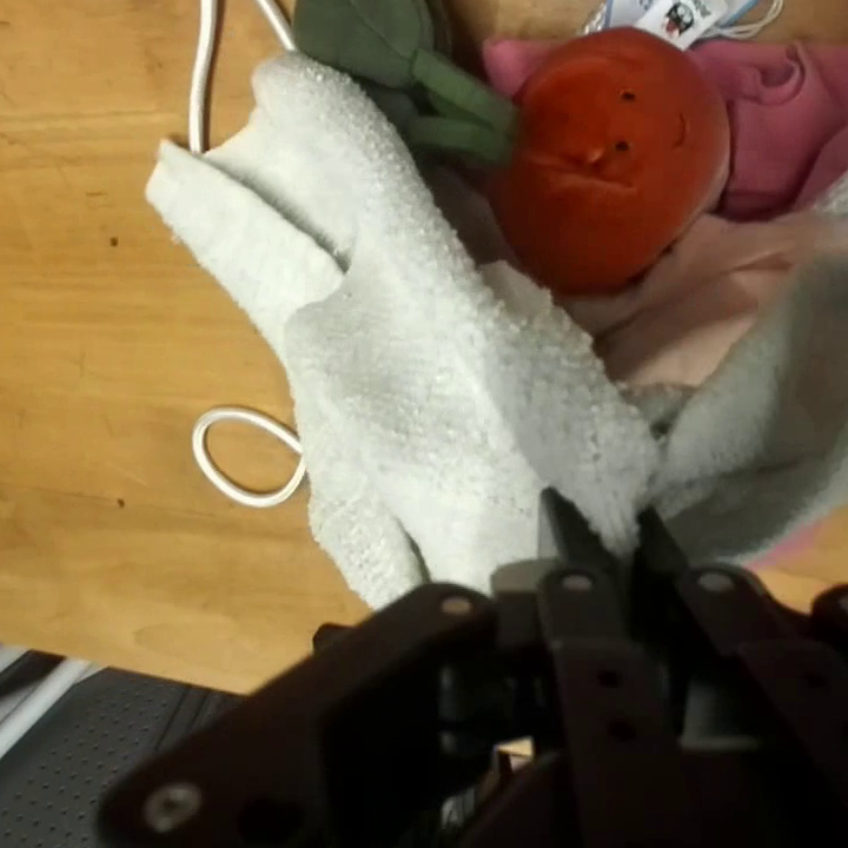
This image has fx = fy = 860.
Would tapping the pink cloth seen at (821, 98) from the right move it closer to the middle of the image?
=> yes
If the image were rotated by two quarter turns, would the soft red-orange toy sit on the right or left?
=> left
